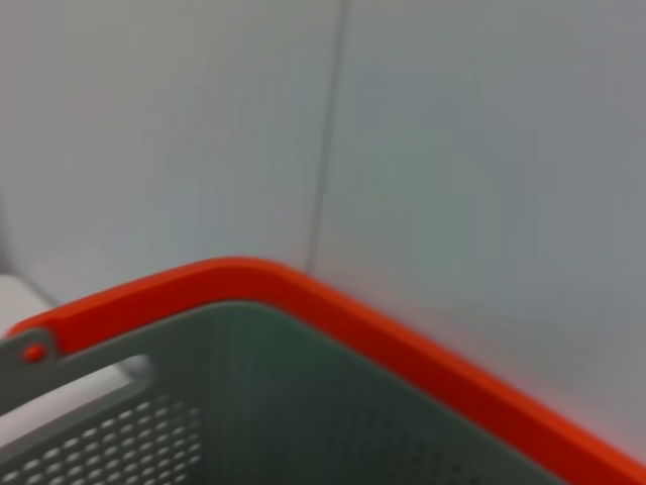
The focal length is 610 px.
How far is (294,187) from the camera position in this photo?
0.34 meters

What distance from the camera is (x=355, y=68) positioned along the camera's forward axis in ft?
0.95

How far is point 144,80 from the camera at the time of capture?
397 millimetres

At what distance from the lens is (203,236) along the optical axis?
0.41 meters

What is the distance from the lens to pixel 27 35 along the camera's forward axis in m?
0.47

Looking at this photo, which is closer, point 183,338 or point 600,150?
point 600,150

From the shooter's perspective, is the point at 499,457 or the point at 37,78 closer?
the point at 499,457

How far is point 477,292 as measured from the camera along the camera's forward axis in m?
0.28

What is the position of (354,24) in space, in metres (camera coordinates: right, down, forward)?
(0.012, -0.101, 0.281)

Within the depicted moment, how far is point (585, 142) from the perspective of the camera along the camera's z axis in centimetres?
22.9

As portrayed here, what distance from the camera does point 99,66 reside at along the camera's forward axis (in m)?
0.42

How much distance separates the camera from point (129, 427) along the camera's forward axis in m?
0.34

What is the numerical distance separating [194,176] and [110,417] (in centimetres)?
15.4

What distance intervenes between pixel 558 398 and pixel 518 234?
2.94 inches

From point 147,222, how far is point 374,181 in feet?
0.69

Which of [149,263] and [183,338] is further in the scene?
[149,263]

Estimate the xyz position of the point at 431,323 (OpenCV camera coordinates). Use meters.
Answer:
(0.051, 0.039, 0.303)

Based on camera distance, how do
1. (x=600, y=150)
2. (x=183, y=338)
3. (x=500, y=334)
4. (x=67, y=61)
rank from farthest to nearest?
(x=67, y=61), (x=183, y=338), (x=500, y=334), (x=600, y=150)

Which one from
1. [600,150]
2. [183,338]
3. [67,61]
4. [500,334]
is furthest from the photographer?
[67,61]

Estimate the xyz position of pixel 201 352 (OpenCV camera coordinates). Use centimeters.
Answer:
(-7.2, 6.1, 34.6)

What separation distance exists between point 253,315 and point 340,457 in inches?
3.71

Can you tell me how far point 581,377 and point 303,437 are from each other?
167 millimetres

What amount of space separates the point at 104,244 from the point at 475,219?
33.2 cm
